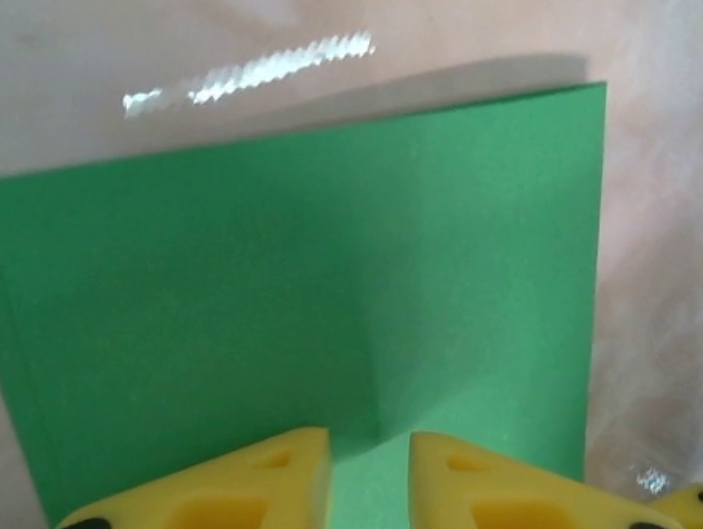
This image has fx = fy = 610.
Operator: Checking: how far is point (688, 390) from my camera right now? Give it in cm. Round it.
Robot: Looks like 15 cm.
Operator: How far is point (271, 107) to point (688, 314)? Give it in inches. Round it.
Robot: Estimated: 4 in.
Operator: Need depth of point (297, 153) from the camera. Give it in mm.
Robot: That's 79 mm.
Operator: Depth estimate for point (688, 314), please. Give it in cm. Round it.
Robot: 14 cm or so.
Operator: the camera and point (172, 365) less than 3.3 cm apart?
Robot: No.
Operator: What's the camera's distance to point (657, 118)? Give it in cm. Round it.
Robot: That's 11 cm.
